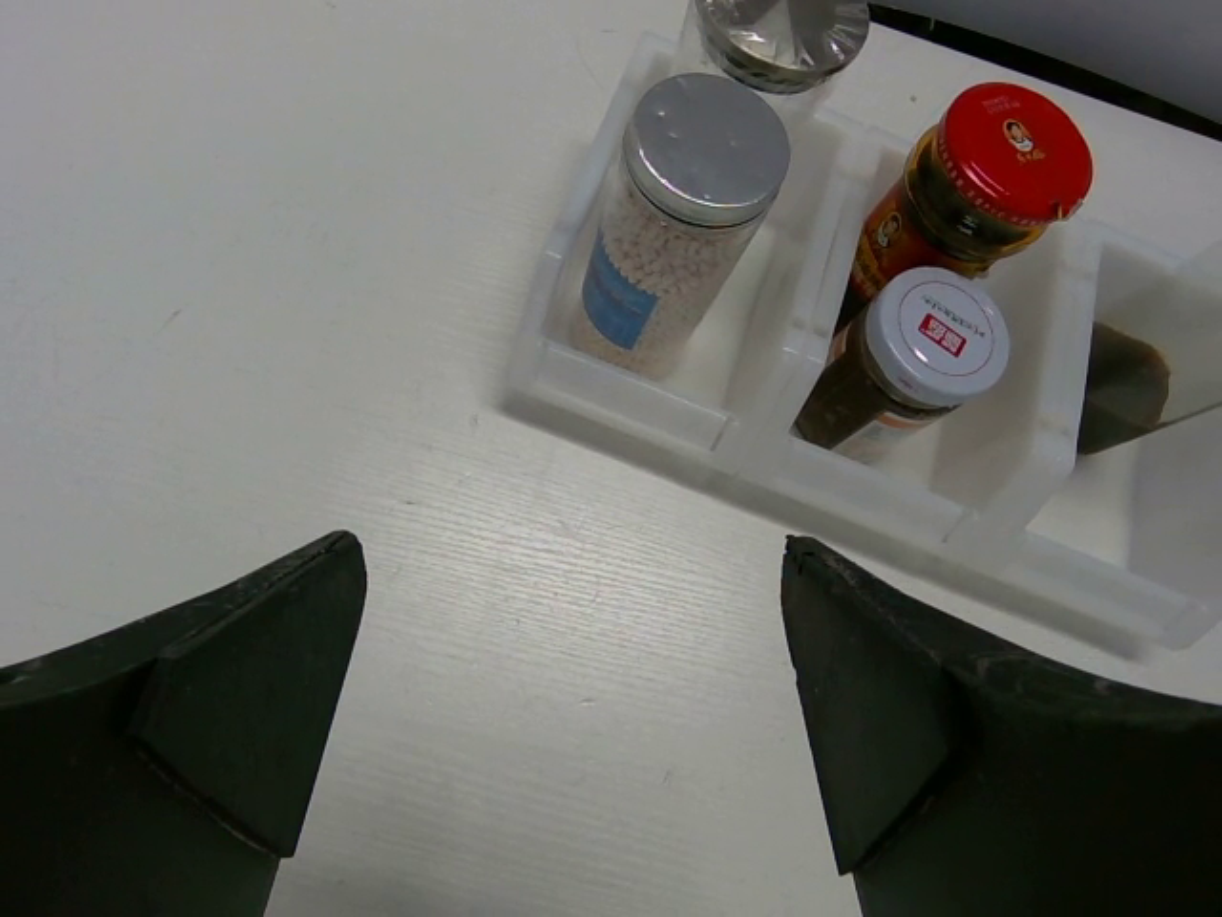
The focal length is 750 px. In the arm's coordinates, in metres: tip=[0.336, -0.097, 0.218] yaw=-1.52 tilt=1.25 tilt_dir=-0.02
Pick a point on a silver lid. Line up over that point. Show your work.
Silver lid: at (709, 149)
Where the gripper would land: (493, 657)
Offset right in the picture ≈ 0.053 m
Offset up in the picture ≈ 0.152 m
Picture right, in the arm's axes = (cos(yaw), sin(yaw)) = (cos(-1.52), sin(-1.52)) = (0.051, -0.999)
Picture up, in the arm's axes = (-sin(yaw), cos(yaw)) = (0.999, 0.051)
Move = offset right · picture right + offset up · picture up = 0.053 · (0.051, -0.999) + 0.152 · (0.999, 0.051) = (0.155, -0.045) m
Target = tip + move = (0.336, -0.097) + (0.155, -0.045) = (0.491, -0.142) m
Length of the move = √(0.155² + (-0.045)²) = 0.161 m
Lined up before the move (within 0.02 m)? 0.161 ≥ 0.02, so no
